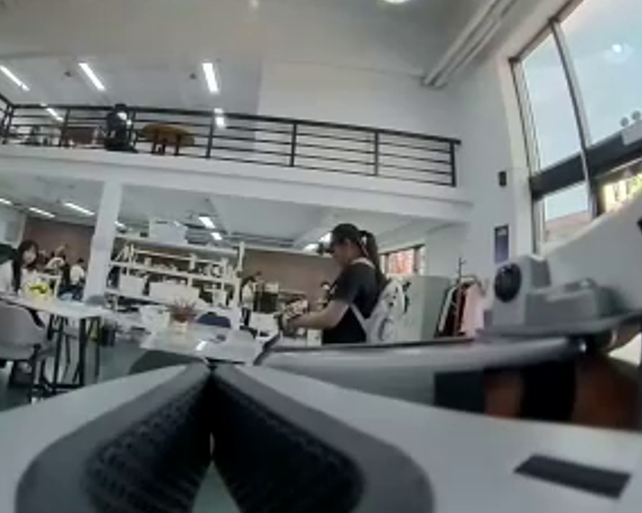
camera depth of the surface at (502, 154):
14 ft.
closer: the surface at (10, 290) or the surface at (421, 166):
The surface at (10, 290).
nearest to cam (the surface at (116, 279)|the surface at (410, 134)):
The surface at (116, 279).
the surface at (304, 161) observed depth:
17 ft.
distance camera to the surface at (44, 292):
7 ft.
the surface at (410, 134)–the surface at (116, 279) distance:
16 ft.
